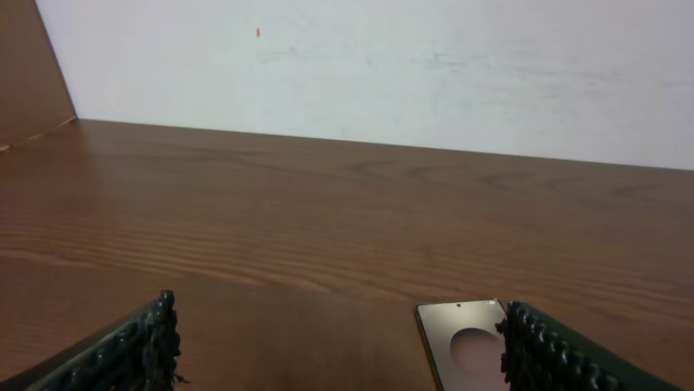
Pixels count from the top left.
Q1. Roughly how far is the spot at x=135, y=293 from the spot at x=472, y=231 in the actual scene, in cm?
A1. 35.5

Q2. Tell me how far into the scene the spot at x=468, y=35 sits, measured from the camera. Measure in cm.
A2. 53.0

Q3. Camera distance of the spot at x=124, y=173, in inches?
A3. 19.2

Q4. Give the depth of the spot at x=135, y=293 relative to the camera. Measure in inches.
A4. 12.2

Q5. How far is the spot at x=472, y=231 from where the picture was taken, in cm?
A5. 41.7

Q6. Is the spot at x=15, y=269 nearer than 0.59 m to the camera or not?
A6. Yes

